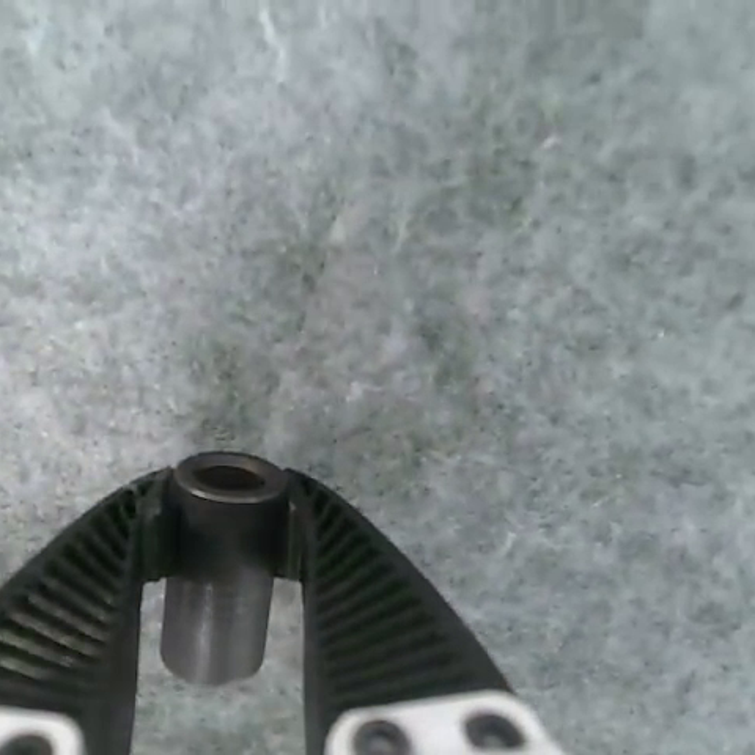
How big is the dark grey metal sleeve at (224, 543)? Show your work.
True size ≈ 3.9 cm
Edges: (220, 684), (228, 454)
Apparent size = √((228 - 220)² + (684 - 454)²) = 230 px
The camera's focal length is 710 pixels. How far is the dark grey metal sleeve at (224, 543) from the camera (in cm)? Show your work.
Depth = focal length · true size / apparent size = 710 · 3.9 / 230 = 12.0 cm
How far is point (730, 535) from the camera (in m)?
0.140
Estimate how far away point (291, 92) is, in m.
0.122
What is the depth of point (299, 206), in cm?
12.6
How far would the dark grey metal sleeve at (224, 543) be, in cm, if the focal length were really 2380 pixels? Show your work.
Depth = focal length · true size / apparent size = 2380 · 3.9 / 230 = 40.4 cm
